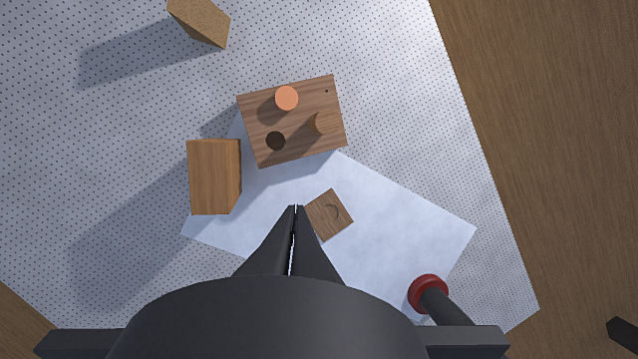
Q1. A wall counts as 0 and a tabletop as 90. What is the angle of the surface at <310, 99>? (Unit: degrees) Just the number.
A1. 90

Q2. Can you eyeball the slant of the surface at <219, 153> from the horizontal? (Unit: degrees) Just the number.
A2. 0

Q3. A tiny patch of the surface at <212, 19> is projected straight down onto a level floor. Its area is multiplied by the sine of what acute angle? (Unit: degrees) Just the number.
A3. 29

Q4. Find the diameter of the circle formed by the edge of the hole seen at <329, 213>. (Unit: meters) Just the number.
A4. 0.04

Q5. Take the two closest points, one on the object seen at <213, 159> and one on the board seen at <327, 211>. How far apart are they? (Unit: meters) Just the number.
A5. 0.11

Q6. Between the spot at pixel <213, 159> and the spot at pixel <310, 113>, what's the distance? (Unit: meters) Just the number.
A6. 0.16

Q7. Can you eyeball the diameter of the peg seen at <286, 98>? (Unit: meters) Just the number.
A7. 0.03

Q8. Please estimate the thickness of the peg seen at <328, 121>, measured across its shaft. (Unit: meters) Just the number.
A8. 0.03

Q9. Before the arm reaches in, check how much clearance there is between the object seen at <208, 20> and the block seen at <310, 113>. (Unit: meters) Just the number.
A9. 0.07

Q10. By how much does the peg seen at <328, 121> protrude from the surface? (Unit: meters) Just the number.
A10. 0.06

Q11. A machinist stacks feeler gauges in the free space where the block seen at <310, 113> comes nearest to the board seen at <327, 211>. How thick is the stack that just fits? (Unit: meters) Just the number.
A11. 0.07

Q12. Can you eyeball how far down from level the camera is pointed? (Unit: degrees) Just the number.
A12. 74

